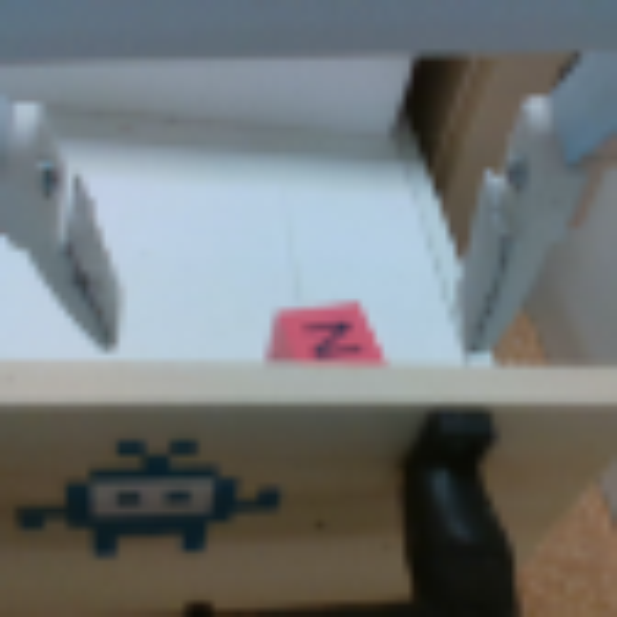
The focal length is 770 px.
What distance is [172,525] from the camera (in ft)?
0.95

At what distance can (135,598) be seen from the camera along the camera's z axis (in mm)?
328

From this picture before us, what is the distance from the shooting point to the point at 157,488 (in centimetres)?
27.0

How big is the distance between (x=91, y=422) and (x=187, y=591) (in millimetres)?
128

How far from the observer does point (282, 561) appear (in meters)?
0.32

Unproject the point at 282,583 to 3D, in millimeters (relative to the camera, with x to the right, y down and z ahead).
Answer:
(-14, 120, 338)

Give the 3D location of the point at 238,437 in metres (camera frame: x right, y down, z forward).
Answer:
(-0.025, 0.042, 0.253)

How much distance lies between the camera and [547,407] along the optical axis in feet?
0.86

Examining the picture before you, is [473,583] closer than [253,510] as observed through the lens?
Yes

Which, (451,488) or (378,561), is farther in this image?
(378,561)

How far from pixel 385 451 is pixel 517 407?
48 mm

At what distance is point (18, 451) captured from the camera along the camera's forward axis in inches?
9.55

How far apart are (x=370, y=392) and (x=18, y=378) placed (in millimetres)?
108

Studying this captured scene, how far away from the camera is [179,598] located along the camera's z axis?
33.4 cm

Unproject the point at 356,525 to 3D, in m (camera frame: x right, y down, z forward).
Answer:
(0.016, 0.086, 0.308)

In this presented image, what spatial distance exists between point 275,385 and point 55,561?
0.406ft

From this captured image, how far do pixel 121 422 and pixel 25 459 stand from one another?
0.115 feet

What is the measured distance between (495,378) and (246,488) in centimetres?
9.6

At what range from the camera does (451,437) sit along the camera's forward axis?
9.83 inches

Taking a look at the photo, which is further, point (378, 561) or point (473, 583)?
point (378, 561)

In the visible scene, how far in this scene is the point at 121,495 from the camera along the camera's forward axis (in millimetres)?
270
